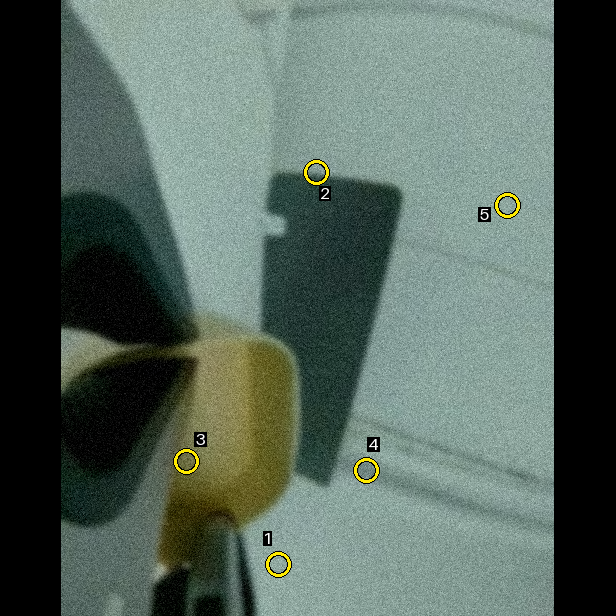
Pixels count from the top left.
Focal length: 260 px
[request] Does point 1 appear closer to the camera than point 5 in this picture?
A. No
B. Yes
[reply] A
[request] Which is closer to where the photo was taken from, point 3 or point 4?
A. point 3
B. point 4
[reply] A
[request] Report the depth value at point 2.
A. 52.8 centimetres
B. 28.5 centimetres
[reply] A
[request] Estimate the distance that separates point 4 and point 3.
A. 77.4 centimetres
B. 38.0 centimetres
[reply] A
